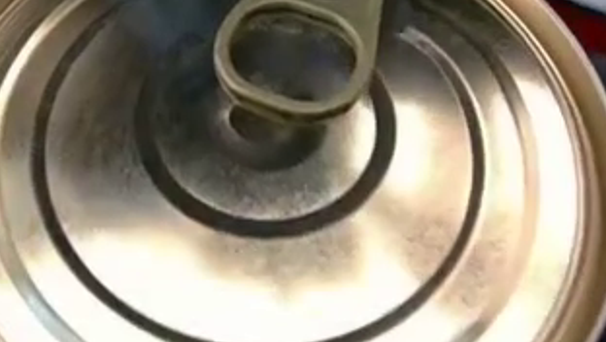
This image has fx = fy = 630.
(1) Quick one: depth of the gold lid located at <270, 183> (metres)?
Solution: Estimated at 0.083 metres.
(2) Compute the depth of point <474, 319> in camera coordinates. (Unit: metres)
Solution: About 0.078 metres.
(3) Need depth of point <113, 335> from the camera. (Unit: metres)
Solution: Depth: 0.072 metres.
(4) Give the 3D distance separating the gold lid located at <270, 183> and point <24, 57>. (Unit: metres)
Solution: About 0.039 metres.
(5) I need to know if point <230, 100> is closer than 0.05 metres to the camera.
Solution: nope
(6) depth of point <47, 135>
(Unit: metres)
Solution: That's 0.080 metres.
